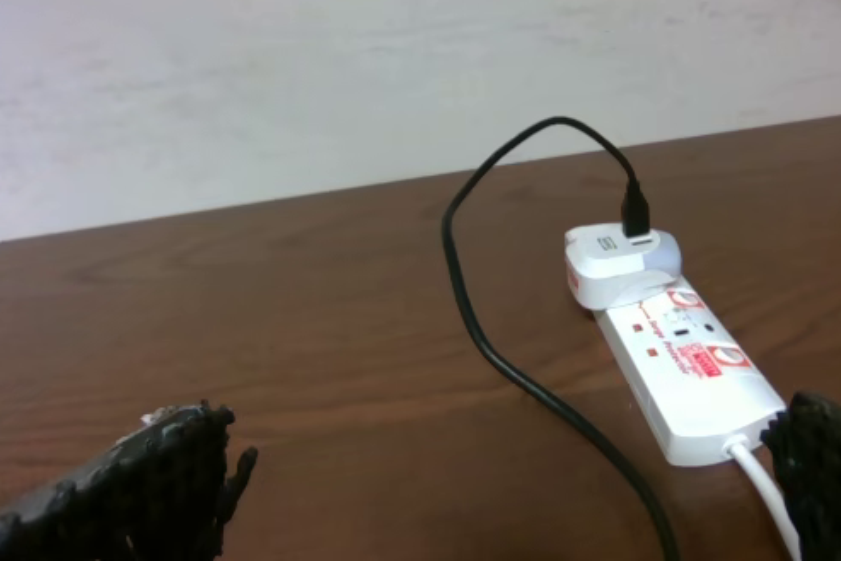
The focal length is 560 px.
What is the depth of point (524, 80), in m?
0.583
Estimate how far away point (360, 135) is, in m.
0.586
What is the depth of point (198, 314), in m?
0.435
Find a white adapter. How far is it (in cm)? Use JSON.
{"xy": [623, 268], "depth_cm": 33.8}
